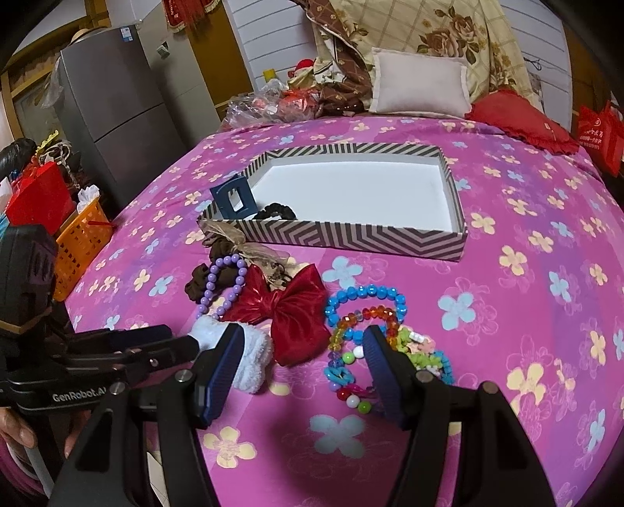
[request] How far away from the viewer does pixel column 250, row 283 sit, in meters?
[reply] 0.223 meters
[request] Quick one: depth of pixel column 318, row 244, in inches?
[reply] 10.2 inches
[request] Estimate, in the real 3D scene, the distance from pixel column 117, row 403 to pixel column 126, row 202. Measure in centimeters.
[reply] 140.2 centimeters
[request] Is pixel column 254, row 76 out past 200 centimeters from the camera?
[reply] no
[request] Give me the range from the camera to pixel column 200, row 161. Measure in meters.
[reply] 0.667 meters
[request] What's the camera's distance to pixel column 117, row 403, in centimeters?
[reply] 5.0 centimeters
